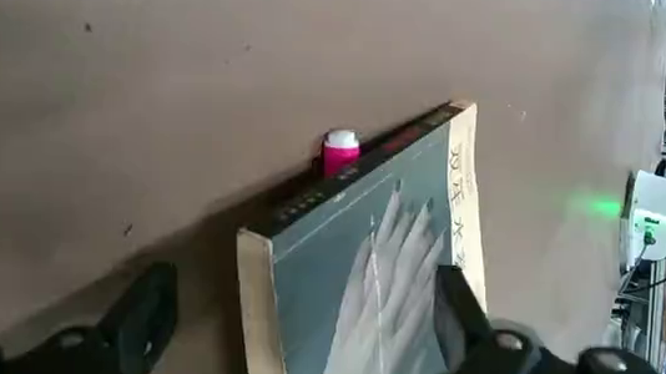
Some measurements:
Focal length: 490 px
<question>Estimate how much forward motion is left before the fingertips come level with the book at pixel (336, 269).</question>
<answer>Approx. 19 mm.</answer>
